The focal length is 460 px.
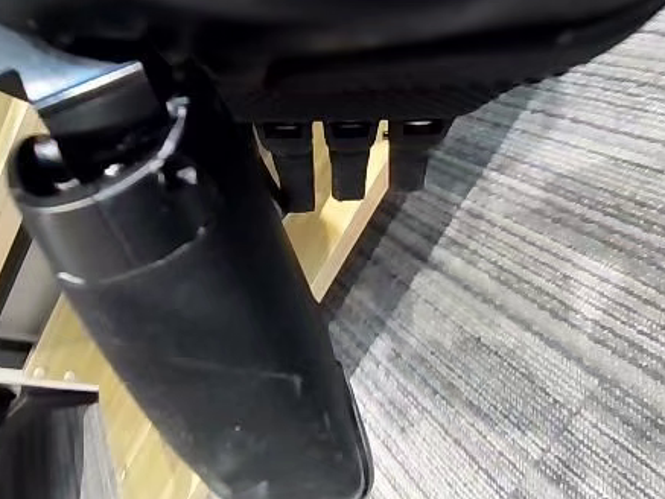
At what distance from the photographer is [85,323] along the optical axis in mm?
58

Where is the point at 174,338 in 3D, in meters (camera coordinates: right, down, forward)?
(-0.020, 0.011, 0.057)

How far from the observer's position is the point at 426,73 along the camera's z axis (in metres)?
0.063

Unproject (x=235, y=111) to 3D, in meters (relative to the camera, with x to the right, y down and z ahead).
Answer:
(-0.015, -0.022, 0.072)

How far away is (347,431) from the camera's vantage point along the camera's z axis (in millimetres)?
75

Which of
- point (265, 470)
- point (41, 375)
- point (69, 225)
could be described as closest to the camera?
point (69, 225)

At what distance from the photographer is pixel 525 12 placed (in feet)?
0.176

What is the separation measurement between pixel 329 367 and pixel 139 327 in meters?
0.029

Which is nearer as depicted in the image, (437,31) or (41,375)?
(437,31)

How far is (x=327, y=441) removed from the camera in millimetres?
71

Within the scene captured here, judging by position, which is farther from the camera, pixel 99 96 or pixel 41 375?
pixel 41 375

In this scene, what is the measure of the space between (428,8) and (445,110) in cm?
2.7

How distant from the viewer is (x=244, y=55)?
58mm

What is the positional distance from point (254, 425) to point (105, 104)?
0.047 meters

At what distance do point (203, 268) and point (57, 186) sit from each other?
0.065ft

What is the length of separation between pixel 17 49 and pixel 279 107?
0.117 feet

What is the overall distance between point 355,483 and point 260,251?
44 millimetres

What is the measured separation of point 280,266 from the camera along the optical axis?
6.3 centimetres

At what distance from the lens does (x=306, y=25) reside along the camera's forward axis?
53 millimetres

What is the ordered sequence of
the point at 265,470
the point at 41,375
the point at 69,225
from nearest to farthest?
the point at 69,225, the point at 265,470, the point at 41,375

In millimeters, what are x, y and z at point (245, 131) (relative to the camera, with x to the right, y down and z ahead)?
(-13, -17, 66)

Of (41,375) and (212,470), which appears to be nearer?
(212,470)

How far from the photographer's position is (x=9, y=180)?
0.051 meters
